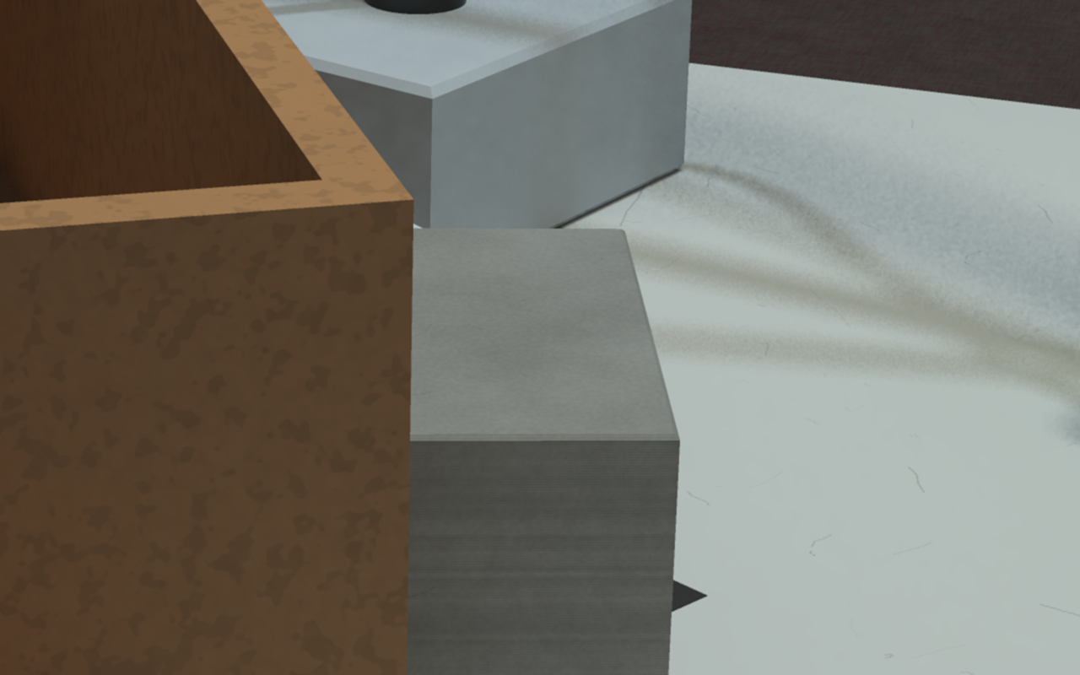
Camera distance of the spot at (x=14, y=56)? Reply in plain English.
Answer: From the viewpoint of this photo, the spot at (x=14, y=56) is 79.3 cm away.
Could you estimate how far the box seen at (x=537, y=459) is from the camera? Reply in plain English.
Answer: The distance from the camera to the box seen at (x=537, y=459) is 53.9 cm.
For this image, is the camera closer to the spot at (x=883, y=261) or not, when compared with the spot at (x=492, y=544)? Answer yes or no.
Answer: No.
